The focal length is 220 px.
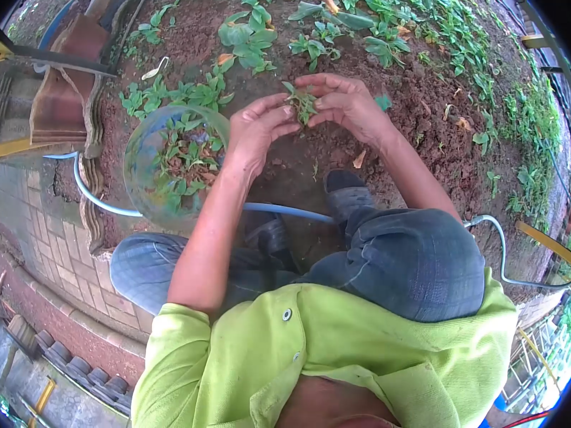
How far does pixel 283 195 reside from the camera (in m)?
0.510

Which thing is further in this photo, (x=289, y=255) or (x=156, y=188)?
(x=289, y=255)

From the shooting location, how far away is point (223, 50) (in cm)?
38.4

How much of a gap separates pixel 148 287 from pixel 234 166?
21.5cm

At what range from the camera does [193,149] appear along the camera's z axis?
1.388ft

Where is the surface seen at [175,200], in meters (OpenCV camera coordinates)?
(-0.249, -0.032, 0.456)

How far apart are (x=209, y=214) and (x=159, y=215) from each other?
0.214m

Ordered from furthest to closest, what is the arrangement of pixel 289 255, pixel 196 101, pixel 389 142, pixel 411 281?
pixel 289 255
pixel 196 101
pixel 389 142
pixel 411 281

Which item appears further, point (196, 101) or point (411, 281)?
point (196, 101)

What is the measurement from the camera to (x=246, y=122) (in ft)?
0.887

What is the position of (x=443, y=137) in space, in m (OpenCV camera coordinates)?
(0.409, -0.199, 0.432)

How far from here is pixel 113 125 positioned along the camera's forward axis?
0.420 m

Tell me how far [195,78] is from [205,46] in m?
0.092

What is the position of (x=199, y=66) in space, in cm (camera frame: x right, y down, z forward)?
(-19.5, -34.8, 39.6)

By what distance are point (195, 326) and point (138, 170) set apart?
358 millimetres

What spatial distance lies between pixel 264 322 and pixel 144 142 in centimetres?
43.0

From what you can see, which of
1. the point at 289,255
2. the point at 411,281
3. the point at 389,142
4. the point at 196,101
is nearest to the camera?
the point at 411,281

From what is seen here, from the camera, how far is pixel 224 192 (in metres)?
0.263

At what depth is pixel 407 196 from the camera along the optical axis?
29.5cm

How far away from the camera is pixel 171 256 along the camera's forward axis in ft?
0.937

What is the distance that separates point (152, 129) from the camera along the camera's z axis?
1.260 feet

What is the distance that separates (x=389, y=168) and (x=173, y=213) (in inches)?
17.16
